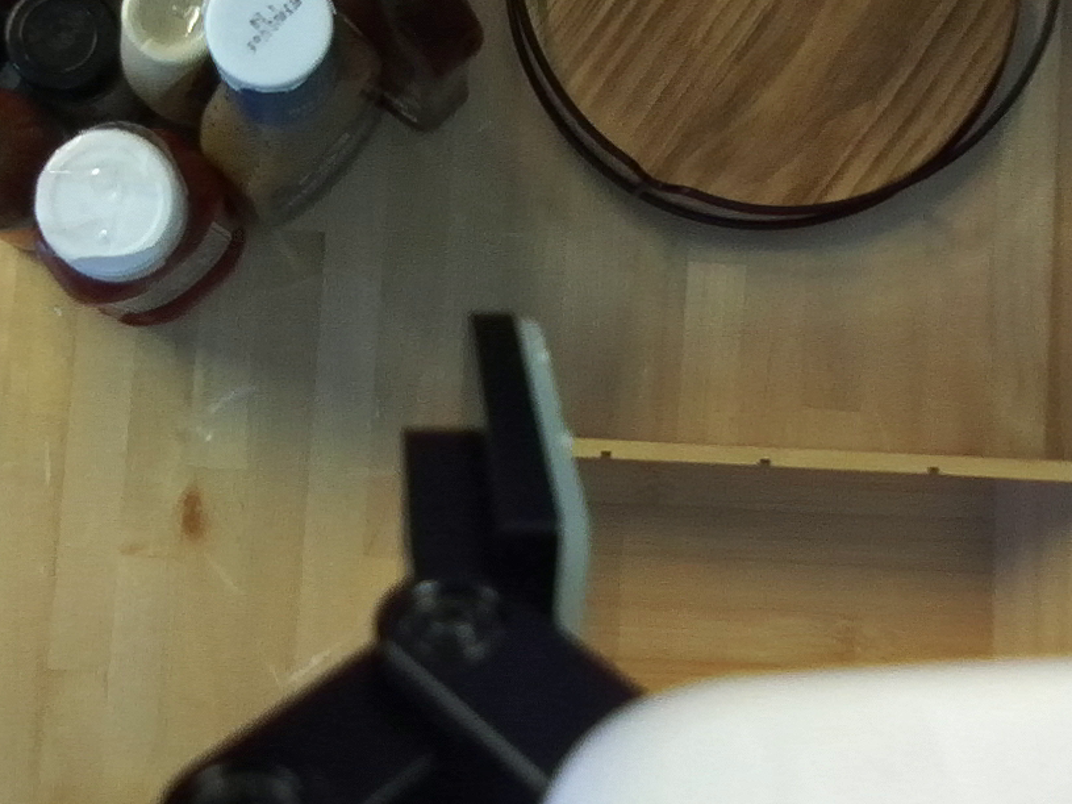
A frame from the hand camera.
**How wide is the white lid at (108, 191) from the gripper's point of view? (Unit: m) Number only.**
0.055

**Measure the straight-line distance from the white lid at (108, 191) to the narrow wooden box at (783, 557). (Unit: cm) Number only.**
34.7

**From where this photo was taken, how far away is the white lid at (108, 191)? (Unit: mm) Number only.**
494

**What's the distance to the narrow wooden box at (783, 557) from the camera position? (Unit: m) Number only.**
0.627

